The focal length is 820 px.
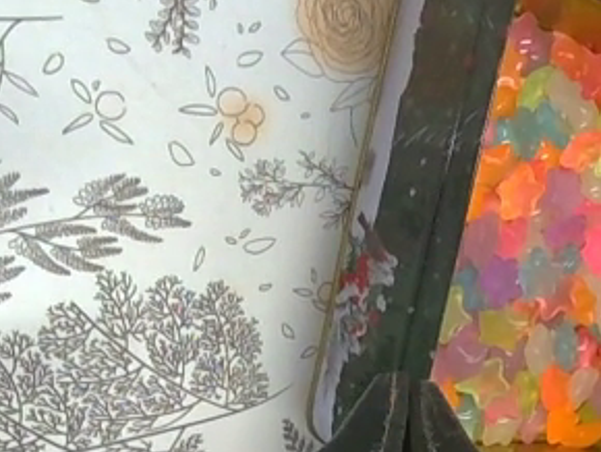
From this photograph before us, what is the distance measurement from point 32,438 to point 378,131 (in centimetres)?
14.2

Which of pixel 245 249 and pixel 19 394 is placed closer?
pixel 19 394

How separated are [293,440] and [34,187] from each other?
0.122 meters

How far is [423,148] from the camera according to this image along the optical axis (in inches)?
10.01

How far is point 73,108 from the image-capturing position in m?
0.230

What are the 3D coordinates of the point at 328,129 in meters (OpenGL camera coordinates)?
(0.010, 0.031, -0.273)

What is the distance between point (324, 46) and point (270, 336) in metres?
0.096

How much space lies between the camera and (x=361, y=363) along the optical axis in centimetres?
26.0

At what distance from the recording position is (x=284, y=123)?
0.265 metres

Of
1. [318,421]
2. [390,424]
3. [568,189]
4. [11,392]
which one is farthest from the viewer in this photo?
[568,189]

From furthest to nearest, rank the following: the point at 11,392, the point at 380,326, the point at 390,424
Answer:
1. the point at 380,326
2. the point at 11,392
3. the point at 390,424

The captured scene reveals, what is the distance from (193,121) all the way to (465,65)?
8.2cm

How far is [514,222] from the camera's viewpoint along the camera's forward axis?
1.004ft

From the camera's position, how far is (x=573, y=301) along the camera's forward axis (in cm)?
32.8

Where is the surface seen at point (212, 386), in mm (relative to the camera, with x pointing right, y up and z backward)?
(-28, -52, -263)

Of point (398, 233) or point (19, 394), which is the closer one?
point (19, 394)

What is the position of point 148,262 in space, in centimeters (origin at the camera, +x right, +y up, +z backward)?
(-4.4, -1.1, -24.7)

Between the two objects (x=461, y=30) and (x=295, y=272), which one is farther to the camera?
(x=295, y=272)

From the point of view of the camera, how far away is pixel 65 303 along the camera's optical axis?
236 millimetres

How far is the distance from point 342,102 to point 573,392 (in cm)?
16.7

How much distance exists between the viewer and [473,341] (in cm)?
30.5

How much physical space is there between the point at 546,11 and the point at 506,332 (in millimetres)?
122

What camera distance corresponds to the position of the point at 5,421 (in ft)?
0.758
